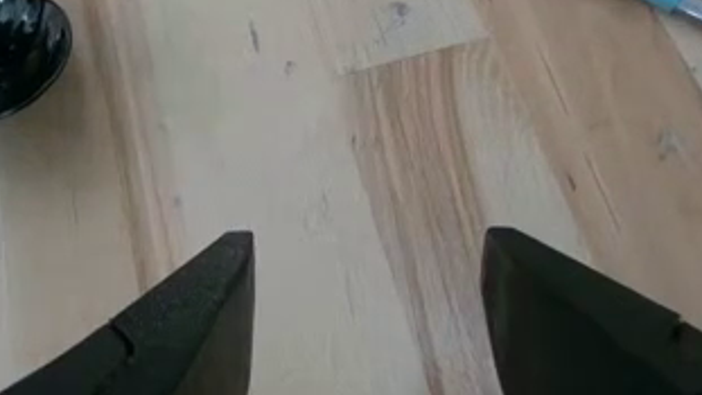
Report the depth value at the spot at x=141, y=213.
17.5 cm.

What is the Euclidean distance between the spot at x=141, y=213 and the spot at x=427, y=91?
7.7 cm.

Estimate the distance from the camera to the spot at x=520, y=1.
19.5 cm.

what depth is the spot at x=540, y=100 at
18.4 cm.

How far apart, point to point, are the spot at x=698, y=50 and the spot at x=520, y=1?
4.6 cm.

